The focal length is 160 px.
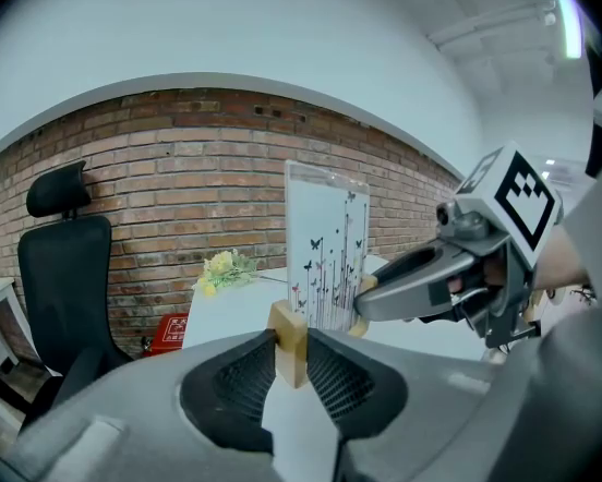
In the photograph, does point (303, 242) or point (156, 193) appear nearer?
point (303, 242)

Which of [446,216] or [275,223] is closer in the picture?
[446,216]

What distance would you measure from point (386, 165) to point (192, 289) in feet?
3.981

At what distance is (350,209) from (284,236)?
0.623 meters

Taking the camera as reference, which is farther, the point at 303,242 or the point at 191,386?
the point at 303,242

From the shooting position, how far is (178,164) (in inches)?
19.33

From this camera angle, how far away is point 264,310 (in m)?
0.363

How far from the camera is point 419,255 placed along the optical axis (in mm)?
153

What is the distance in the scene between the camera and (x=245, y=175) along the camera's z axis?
0.604 m

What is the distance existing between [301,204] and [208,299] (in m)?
0.421

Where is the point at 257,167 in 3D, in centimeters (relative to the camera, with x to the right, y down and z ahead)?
(-16.9, -29.4, 61.6)

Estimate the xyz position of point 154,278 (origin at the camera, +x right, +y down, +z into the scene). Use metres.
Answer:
(-0.592, 0.146, 0.519)

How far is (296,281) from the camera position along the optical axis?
106 millimetres

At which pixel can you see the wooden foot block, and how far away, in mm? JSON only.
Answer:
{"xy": [288, 340], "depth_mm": 101}

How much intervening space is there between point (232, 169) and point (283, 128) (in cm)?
27.5

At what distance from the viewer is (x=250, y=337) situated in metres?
0.092

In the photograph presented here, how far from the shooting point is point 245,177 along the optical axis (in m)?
0.606

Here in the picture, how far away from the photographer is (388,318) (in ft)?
0.367
